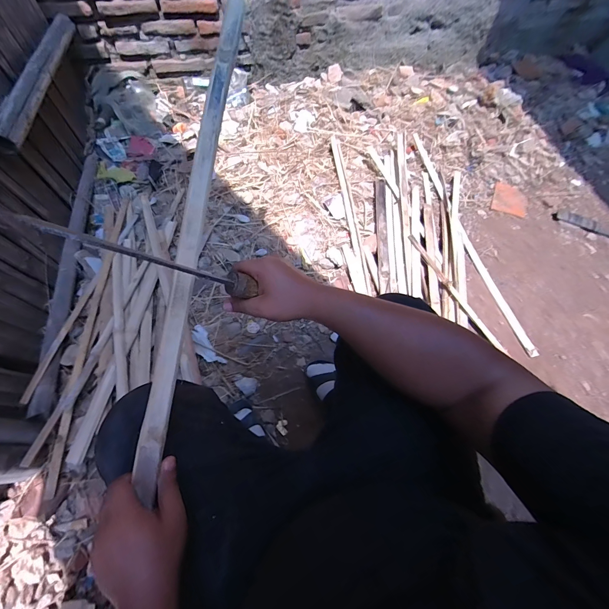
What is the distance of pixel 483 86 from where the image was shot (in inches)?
56.93

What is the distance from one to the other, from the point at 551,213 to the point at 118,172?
1.633 metres

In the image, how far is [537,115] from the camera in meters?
1.398

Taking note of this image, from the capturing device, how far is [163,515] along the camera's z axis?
337 millimetres

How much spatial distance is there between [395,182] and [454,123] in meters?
0.459

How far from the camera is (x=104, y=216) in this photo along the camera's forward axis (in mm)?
1047

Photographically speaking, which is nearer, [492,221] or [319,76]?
[492,221]

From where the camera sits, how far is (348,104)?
130.8cm

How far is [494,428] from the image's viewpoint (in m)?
0.298

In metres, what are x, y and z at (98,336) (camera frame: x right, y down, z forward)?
(-0.547, 0.086, 0.800)

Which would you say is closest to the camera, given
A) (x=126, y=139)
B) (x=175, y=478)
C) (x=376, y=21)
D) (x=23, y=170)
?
(x=175, y=478)

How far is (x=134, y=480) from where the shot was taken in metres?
0.352

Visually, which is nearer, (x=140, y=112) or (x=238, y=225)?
(x=238, y=225)

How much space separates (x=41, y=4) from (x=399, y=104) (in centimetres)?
141.3

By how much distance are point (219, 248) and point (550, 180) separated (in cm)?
136.7

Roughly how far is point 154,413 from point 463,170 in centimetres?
135.0

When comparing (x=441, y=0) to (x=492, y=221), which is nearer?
(x=492, y=221)

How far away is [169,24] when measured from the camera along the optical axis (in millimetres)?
1200

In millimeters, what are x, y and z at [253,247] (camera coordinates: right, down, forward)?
(-173, -192, 1009)

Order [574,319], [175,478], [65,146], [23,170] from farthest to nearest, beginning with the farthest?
1. [65,146]
2. [574,319]
3. [23,170]
4. [175,478]

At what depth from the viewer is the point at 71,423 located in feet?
2.339

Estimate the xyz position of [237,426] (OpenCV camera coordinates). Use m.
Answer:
(-0.105, 0.192, 0.472)

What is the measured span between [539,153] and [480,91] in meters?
0.418
